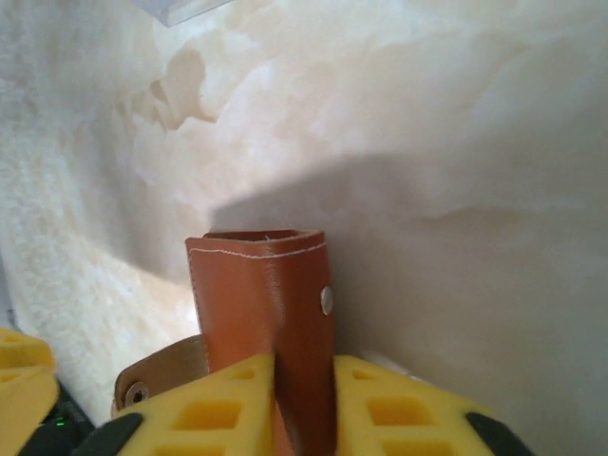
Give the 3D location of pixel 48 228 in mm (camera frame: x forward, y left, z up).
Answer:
(313, 216, 3)

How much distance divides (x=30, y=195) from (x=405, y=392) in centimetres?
37.3

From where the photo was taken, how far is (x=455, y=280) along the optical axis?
0.274 feet

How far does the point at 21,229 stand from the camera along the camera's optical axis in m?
0.387

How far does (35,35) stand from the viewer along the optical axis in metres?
0.232

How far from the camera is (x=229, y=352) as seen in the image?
4.45 inches

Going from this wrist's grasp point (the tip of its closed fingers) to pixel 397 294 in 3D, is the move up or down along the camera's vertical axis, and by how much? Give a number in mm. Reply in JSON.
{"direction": "up", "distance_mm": 19}

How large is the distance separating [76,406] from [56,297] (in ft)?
0.426

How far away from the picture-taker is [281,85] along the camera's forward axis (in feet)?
0.346

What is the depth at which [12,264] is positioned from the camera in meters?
0.469

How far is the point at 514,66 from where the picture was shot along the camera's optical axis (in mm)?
67

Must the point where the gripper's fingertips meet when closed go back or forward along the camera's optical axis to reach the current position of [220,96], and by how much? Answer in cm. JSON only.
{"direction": "forward", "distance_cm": 3.1}

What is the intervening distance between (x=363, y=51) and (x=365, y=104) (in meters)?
0.012

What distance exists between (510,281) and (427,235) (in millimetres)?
20

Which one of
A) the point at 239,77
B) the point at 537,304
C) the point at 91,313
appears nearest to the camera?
the point at 537,304

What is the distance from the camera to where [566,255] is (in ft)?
0.224

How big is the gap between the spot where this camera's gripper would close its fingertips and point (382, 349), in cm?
2.3

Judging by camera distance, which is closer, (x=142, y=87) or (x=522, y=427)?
(x=522, y=427)

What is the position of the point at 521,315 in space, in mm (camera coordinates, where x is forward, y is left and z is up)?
(76, -44, -17)

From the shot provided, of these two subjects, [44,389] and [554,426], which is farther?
[44,389]

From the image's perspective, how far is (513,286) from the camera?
0.076m

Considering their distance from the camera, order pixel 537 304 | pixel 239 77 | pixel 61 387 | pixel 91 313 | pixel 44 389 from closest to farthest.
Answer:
pixel 537 304 → pixel 239 77 → pixel 44 389 → pixel 91 313 → pixel 61 387

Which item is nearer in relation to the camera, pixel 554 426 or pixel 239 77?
pixel 554 426

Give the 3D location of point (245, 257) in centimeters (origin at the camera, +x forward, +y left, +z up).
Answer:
(9.0, 1.4, -0.6)

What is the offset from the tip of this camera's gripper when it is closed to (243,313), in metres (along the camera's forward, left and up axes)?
(0.005, 0.016, 0.014)

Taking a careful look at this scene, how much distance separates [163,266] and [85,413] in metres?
0.305

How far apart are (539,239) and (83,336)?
0.347 m
